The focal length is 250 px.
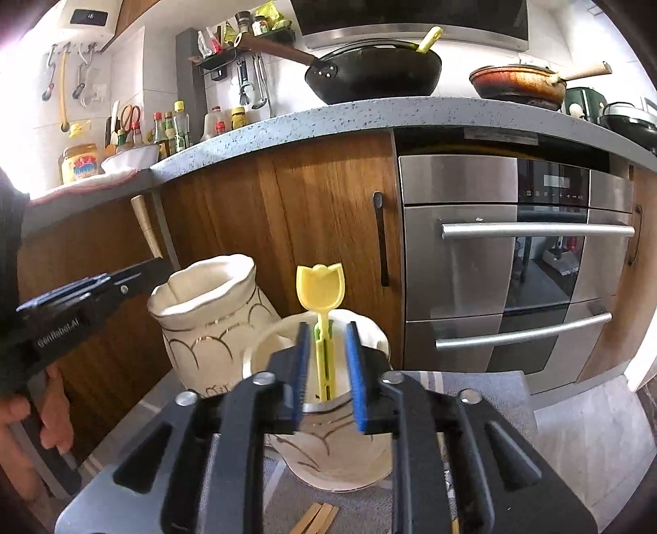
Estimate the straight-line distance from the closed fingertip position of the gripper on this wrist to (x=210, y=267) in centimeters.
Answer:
11.8

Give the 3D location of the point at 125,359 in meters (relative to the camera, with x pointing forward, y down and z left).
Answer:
(0.340, 0.169, 0.373)

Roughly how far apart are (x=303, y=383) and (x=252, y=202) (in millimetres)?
377

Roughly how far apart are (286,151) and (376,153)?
0.138 m

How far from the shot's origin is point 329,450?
10.4 centimetres

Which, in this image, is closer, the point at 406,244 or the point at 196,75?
the point at 406,244

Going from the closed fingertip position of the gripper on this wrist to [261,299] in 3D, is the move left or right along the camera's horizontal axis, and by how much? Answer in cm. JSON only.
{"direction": "left", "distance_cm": 4.5}

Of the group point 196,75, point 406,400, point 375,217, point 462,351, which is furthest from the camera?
point 196,75

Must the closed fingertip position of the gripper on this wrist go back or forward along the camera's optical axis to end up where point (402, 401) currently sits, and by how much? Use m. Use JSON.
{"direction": "back", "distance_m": 0.063}

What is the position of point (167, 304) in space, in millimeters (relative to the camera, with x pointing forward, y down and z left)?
(152, 24, 111)

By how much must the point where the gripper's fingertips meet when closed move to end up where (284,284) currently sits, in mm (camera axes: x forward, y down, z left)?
(334, -10, 77)

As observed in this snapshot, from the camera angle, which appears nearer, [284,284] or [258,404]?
[258,404]

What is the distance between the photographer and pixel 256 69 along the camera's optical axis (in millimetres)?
715

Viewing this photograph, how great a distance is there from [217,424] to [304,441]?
2.33 inches

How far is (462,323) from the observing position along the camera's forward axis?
422mm

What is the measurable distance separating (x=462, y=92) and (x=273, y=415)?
1064 mm

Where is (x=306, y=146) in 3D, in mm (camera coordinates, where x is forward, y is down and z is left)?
(351, -186, 29)

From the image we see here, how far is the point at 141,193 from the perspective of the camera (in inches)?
15.67

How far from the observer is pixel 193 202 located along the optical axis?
43.0 centimetres

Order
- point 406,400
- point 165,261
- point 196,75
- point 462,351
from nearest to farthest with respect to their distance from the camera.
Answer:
1. point 406,400
2. point 165,261
3. point 462,351
4. point 196,75

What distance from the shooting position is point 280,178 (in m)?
0.381

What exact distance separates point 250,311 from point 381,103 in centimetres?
30.3

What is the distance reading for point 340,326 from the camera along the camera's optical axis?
0.497 feet

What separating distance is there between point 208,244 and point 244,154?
7.77 inches

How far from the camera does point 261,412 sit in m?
0.065

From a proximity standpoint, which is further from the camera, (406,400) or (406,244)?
(406,244)

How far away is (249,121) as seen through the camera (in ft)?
2.773
